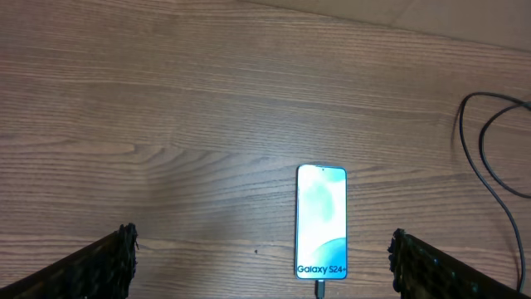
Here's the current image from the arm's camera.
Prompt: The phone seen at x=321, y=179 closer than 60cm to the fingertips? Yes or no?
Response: yes

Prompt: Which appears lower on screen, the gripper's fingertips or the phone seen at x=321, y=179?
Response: the gripper's fingertips

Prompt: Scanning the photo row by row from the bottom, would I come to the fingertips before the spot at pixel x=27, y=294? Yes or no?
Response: no

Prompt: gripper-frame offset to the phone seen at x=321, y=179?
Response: right 8.1cm, down 14.1cm and forward 26.5cm

